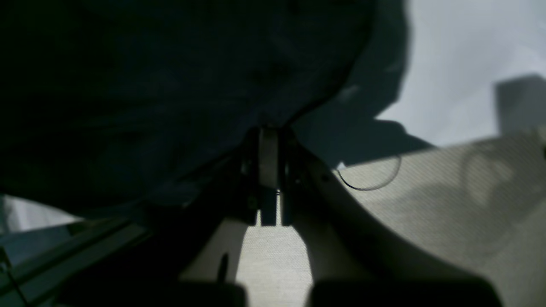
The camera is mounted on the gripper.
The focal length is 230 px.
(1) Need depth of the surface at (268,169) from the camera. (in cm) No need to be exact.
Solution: 10 centimeters.
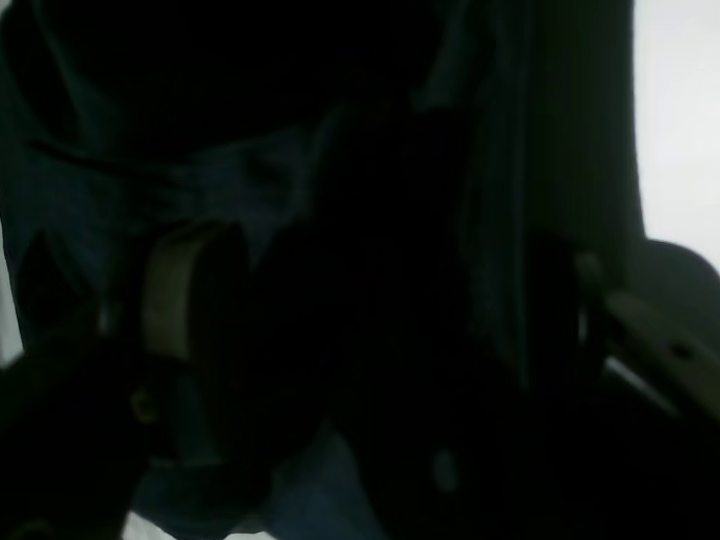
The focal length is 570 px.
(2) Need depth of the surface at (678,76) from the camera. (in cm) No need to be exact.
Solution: 8 centimeters.
